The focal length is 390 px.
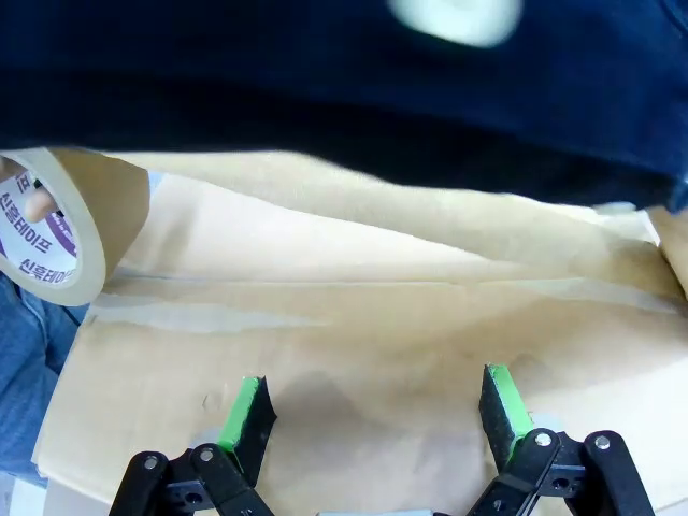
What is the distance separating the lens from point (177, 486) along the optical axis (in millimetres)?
92

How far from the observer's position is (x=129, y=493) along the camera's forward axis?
8.6 centimetres

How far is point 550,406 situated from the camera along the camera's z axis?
12.3 cm

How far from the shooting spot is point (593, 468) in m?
0.072

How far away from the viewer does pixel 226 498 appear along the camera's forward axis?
0.089 m
